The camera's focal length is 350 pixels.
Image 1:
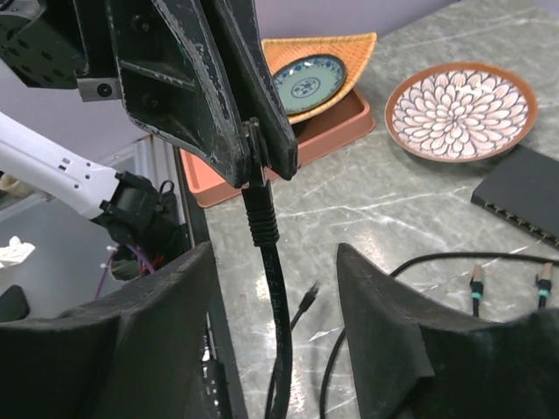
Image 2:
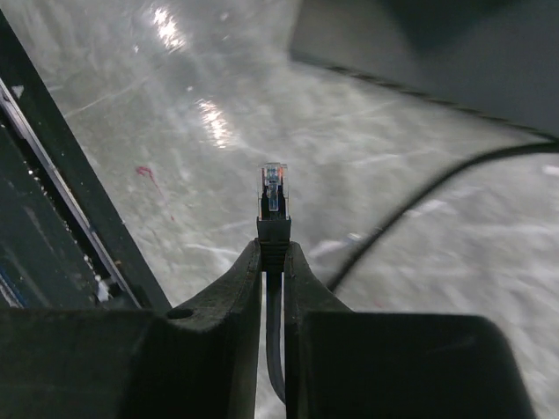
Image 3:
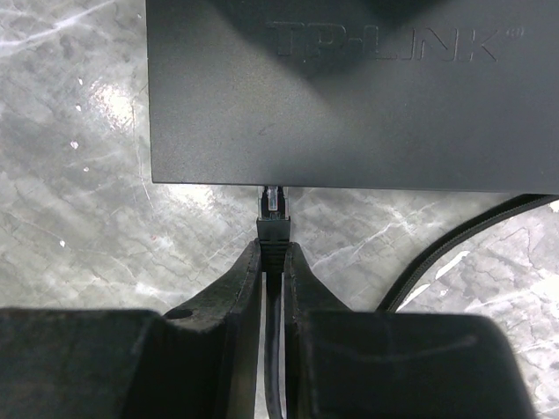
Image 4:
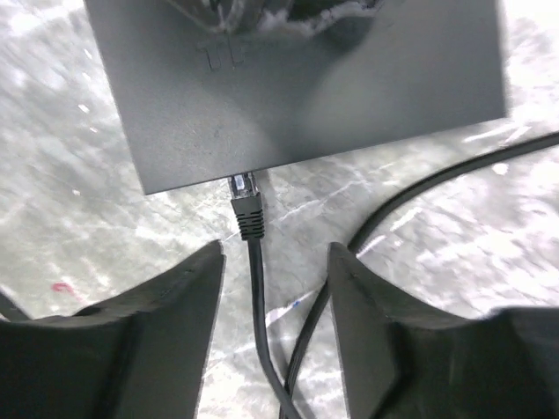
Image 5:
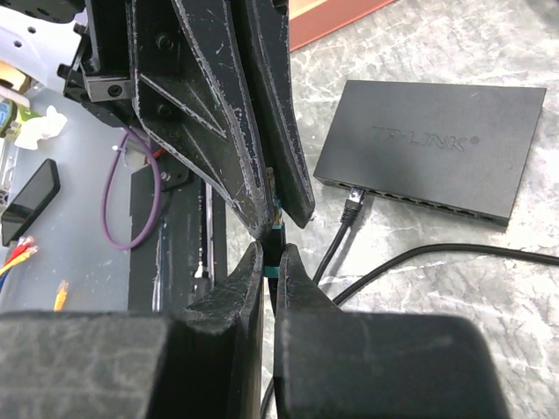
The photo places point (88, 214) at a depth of 53 cm.
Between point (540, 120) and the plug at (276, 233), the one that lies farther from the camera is point (540, 120).
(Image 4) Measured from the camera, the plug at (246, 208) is 16 cm away.
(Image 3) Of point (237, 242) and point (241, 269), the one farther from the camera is point (237, 242).
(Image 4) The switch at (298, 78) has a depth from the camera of 14 cm.
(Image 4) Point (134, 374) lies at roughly 7 cm from the camera.
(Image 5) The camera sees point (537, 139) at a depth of 26 cm.
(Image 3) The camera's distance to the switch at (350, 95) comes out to 12 cm.
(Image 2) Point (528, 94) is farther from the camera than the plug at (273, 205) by 3 cm.
